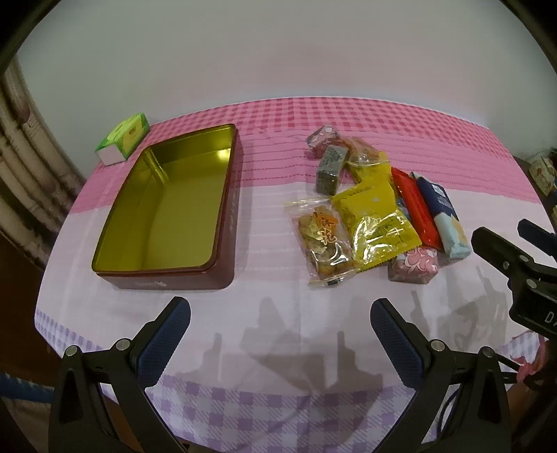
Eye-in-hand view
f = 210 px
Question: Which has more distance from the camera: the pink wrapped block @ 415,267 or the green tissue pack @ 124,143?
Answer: green tissue pack

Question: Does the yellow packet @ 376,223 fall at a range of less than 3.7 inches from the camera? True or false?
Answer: false

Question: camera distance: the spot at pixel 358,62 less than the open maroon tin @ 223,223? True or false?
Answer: false

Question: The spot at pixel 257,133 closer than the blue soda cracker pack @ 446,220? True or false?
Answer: false

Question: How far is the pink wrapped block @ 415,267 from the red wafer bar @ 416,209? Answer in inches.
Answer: 2.7

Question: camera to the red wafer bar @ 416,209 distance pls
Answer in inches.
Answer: 7.8

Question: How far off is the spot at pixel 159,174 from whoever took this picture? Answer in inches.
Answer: 12.6

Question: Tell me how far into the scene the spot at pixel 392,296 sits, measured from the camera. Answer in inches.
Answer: 7.1

